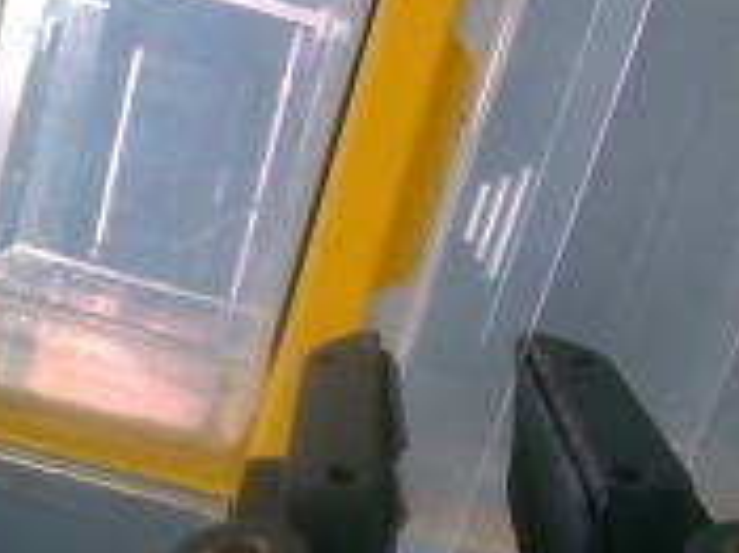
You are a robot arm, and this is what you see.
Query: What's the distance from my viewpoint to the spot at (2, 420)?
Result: About 15.3 cm
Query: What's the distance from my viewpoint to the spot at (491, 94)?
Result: About 15.4 cm
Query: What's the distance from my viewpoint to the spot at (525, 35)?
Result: About 14.9 cm
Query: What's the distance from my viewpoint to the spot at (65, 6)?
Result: About 15.6 cm
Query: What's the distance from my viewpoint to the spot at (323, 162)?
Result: About 15.6 cm
